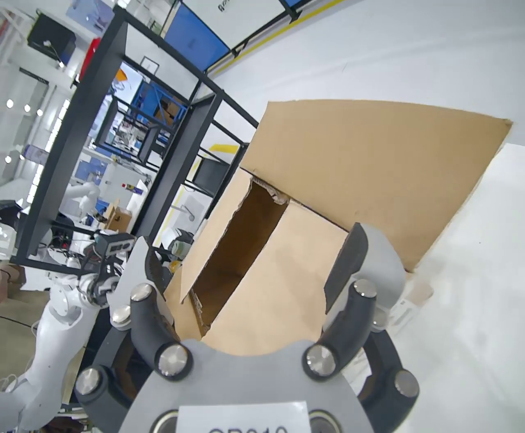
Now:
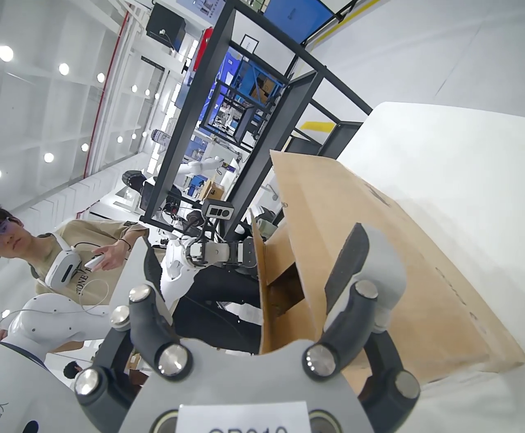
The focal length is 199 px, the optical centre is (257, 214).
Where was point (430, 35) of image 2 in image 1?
[310, 74]
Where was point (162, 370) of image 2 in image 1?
on the gripper
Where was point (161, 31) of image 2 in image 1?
[46, 42]
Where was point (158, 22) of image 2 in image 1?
[42, 33]
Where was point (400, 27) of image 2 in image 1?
[288, 67]
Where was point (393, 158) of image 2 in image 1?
hidden
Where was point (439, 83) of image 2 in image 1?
hidden
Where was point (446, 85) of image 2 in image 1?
hidden
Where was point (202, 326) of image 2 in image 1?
hidden
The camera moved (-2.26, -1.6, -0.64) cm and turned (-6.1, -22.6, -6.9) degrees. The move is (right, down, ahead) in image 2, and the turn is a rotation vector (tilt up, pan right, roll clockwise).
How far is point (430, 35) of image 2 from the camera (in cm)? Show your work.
Match in image 1: (310, 74)
Lens distortion: too large to triangulate
Depth by eye ≈ 116.1 cm
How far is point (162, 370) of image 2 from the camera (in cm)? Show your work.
Match in image 1: it moves with the camera, so can't triangulate
Depth by eye ≈ 5.3 cm
